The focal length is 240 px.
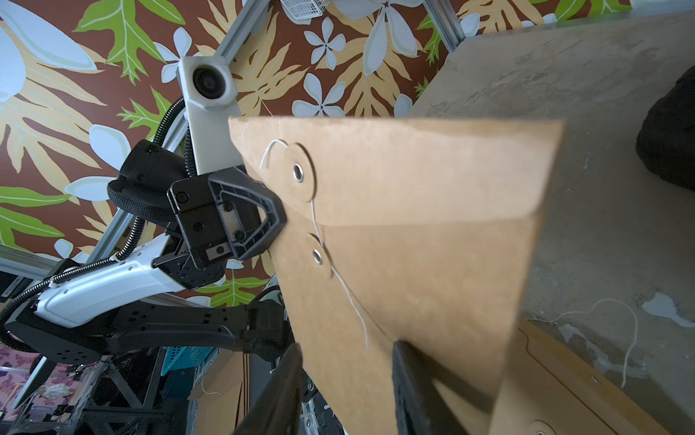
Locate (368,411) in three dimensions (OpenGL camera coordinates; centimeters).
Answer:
(1.3, -10.7, -14.4)

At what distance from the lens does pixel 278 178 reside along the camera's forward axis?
0.128m

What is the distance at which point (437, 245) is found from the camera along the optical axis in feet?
0.204

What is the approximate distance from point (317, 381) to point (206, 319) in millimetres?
299

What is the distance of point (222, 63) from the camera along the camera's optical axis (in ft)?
0.606

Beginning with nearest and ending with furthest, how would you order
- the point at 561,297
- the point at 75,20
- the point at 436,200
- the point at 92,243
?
the point at 436,200 < the point at 561,297 < the point at 75,20 < the point at 92,243

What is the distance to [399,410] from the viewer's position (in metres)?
0.085

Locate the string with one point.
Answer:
(350, 298)

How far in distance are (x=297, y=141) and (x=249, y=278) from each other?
2.519 feet

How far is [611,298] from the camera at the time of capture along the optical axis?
25.1 centimetres

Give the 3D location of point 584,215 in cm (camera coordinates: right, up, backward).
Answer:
(28.9, 0.1, -29.6)

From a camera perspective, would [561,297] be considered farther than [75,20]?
No

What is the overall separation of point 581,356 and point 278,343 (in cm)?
43.0

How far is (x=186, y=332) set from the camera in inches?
15.66

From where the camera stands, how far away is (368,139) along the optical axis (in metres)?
0.065

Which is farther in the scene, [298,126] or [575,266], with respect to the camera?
[575,266]

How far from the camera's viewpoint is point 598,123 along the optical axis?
12.93 inches

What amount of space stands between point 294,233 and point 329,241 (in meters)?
0.039
